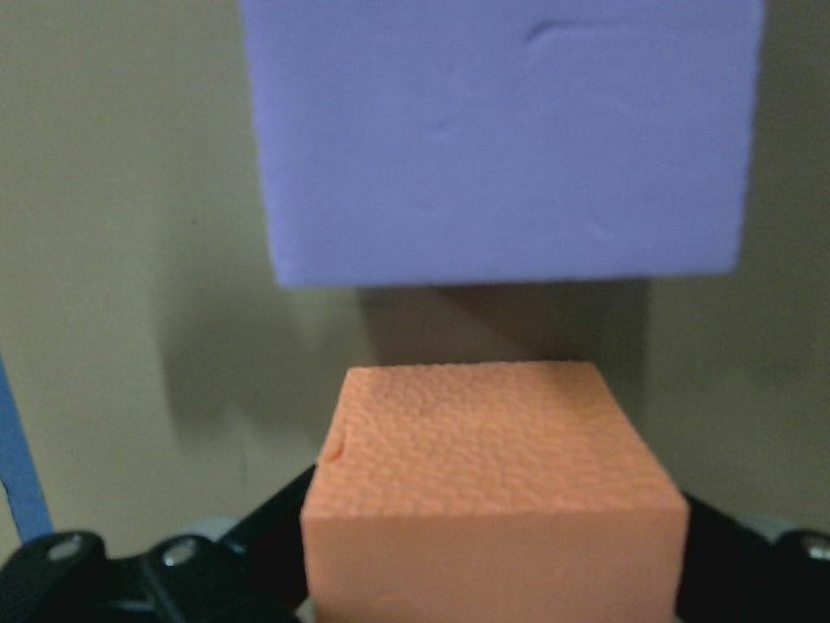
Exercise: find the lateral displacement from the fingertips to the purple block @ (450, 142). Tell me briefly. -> Looks like 0.7 cm left.
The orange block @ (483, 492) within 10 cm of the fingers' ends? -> Yes.
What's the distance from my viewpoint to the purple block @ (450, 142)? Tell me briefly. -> 7.5 cm from the camera.
